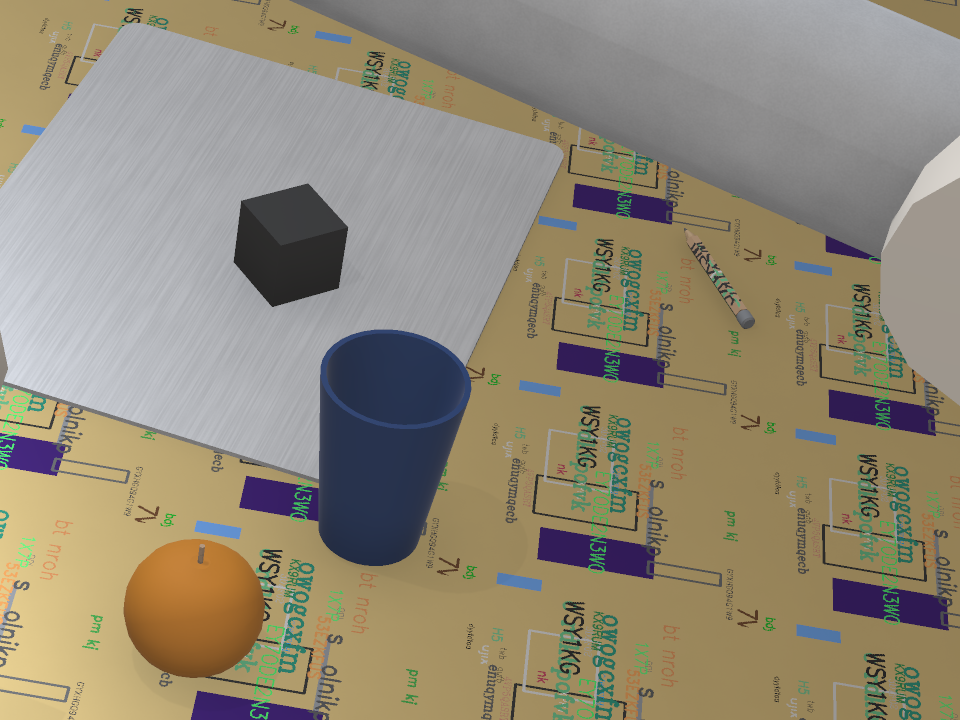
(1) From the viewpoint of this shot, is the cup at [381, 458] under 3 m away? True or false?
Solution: true
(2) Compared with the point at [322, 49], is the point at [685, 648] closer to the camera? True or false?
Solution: true
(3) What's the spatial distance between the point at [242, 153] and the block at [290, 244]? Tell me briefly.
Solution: Around 0.14 m, point to point.
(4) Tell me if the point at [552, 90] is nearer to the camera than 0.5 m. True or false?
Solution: false
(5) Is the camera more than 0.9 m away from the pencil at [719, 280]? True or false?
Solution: true
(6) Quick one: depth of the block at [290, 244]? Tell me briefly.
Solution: Looks like 1.47 m.
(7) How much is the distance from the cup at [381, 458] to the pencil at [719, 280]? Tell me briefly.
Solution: approx 0.34 m
